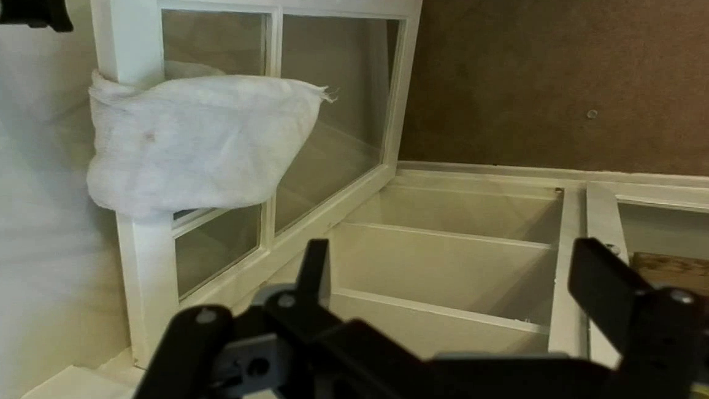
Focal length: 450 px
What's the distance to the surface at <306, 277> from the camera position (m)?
0.131 meters.
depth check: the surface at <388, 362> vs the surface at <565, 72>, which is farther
The surface at <565, 72>.
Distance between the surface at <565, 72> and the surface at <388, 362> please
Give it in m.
1.232 meters.
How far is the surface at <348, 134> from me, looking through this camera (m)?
1.085 meters.
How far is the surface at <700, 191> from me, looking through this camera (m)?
1.010 meters.
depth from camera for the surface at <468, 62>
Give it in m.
1.237 meters.
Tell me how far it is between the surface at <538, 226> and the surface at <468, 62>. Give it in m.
0.487 meters.
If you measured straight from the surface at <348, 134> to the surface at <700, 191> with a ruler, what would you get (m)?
0.825 meters.
